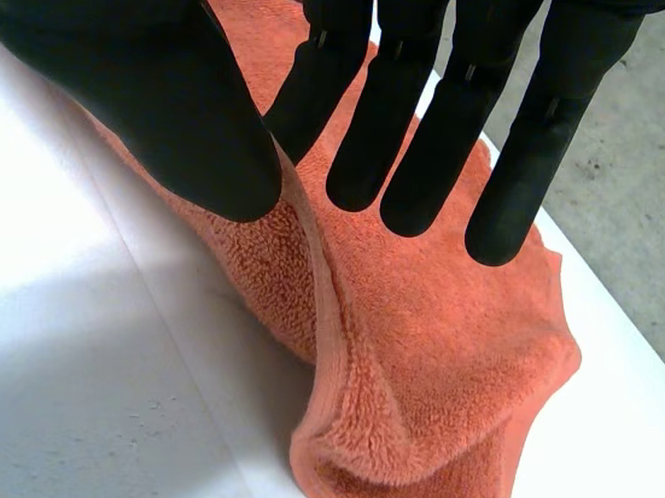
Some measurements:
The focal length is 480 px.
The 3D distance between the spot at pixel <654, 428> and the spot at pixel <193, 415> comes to 433 mm.
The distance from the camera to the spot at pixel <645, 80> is 511 mm.
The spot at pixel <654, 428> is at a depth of 414 mm.
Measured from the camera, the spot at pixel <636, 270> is 543 mm away.
